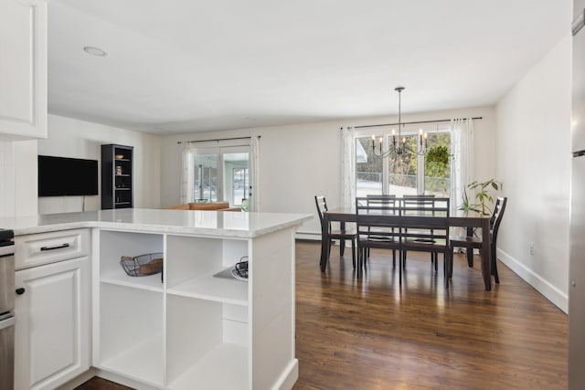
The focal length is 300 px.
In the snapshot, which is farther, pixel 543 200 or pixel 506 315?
pixel 543 200

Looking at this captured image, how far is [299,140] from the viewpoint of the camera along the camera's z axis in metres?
6.25

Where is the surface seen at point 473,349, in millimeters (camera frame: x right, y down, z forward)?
(1210, 1030, 1997)

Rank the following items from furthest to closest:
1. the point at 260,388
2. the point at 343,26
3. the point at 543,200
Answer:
1. the point at 543,200
2. the point at 343,26
3. the point at 260,388

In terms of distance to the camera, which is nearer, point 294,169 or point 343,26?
point 343,26

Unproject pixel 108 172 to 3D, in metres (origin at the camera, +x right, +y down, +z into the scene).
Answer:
(-3.80, -0.47, 6.18)

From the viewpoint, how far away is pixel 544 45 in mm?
2789

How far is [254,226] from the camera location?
1.33 meters

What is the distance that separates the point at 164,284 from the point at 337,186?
15.7 ft

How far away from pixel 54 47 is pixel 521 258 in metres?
5.59

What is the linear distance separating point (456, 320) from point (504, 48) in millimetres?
2553

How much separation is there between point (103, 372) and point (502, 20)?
368 cm

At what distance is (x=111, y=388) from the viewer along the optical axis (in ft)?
5.29

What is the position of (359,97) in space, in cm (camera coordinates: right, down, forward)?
(98, -143, 438)

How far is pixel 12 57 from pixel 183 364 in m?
1.87

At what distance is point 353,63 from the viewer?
3.19 m

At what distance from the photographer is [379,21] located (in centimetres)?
239

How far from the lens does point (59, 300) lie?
1.50 meters

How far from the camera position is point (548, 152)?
3.00 meters

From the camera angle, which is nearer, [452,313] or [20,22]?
[20,22]

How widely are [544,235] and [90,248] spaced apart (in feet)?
13.0

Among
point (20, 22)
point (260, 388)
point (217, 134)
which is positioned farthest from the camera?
point (217, 134)

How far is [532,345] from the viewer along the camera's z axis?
2031 mm
